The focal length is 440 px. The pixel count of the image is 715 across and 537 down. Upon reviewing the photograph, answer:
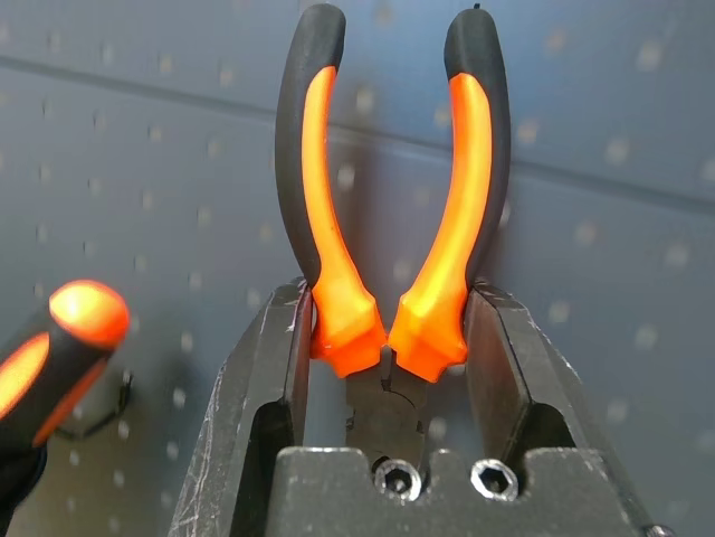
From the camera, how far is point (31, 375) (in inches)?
4.76

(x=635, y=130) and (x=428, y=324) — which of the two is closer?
(x=428, y=324)

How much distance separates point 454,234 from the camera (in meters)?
0.100

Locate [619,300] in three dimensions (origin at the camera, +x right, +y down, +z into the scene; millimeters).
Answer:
(81, 11, 133)

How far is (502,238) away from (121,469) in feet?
0.628

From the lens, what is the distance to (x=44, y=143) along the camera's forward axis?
0.609 ft

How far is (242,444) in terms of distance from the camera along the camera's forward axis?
2.46 inches

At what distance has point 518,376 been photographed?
3.01 inches

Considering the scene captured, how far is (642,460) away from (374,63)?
151 mm

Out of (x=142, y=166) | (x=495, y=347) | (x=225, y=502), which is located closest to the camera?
(x=225, y=502)

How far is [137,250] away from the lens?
180 mm

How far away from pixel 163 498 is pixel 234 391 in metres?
0.161

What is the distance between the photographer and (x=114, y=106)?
17.4 cm

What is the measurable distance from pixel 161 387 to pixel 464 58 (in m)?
0.168

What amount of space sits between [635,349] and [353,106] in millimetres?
117

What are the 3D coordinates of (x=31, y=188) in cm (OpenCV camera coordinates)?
(-13.8, -3.3, 19.1)

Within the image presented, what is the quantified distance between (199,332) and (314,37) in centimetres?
12.4

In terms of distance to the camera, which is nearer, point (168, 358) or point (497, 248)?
point (497, 248)

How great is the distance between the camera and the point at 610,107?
0.417ft

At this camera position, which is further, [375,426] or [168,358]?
[168,358]

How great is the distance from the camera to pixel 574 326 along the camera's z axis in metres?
0.138

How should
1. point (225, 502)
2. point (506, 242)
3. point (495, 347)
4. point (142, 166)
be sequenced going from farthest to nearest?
point (142, 166) → point (506, 242) → point (495, 347) → point (225, 502)

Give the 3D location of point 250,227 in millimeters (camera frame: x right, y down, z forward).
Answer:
(-37, -14, 164)
